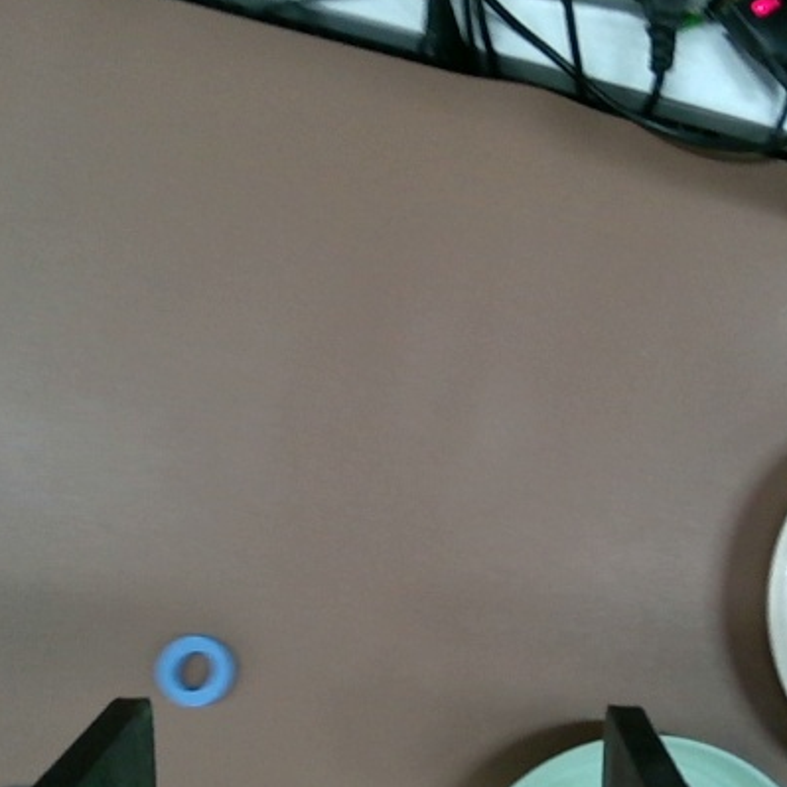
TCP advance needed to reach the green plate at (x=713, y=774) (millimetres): 192
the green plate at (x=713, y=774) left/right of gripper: right
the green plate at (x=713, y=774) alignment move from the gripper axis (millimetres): 147 right; 109 down
